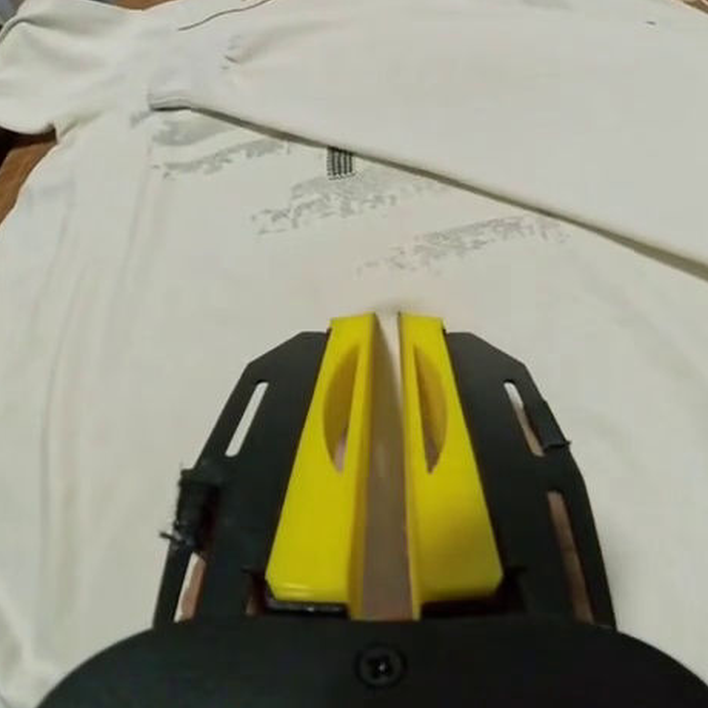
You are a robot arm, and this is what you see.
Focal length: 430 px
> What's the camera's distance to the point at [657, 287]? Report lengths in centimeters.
17.6 cm
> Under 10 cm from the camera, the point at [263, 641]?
yep
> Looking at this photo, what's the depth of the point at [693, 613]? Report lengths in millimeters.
124 mm
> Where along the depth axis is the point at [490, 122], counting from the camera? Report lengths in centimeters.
23.8 cm
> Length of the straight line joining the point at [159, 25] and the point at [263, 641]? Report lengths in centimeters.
65.7 cm
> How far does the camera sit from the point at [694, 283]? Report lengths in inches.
6.7 in
